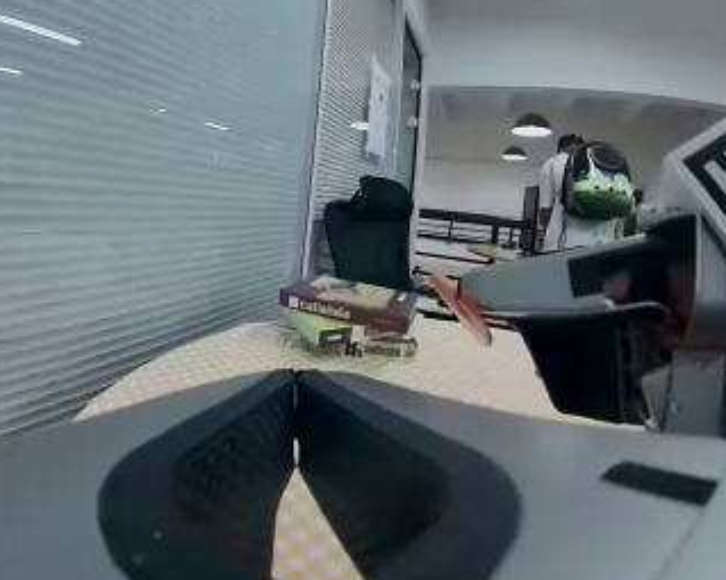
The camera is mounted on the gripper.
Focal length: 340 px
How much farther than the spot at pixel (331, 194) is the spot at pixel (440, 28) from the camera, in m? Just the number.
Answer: 1.40
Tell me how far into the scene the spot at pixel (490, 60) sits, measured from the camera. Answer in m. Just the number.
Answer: 2.63
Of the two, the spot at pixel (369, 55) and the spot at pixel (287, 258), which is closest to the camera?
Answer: spot at pixel (287, 258)
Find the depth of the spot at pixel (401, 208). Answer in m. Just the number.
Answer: 1.38
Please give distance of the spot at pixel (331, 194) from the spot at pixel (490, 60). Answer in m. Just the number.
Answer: 2.51
